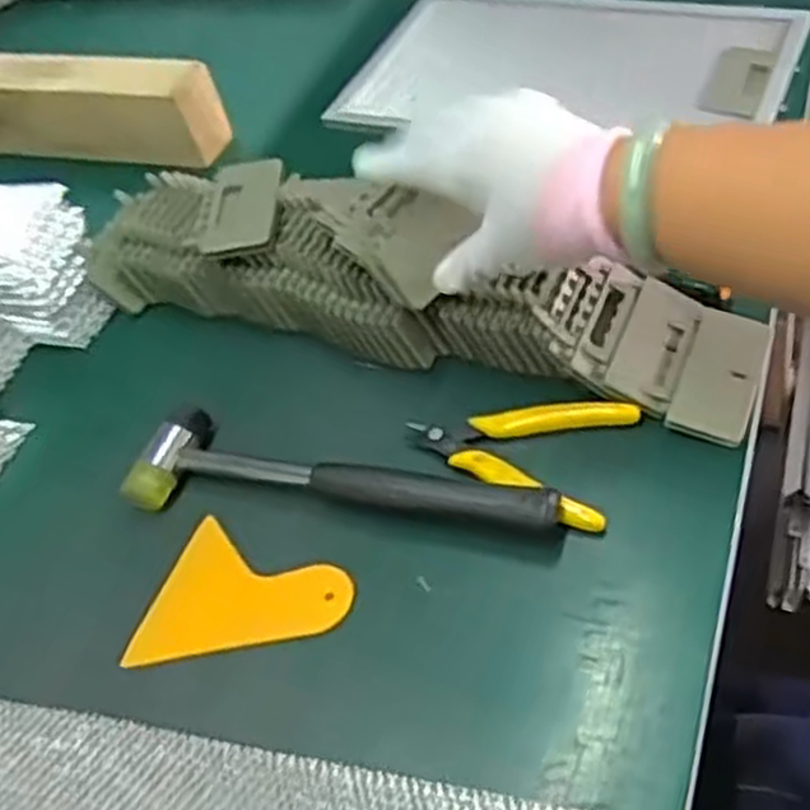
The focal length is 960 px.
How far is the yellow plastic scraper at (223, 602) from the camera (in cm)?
47.7
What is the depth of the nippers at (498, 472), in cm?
51.0
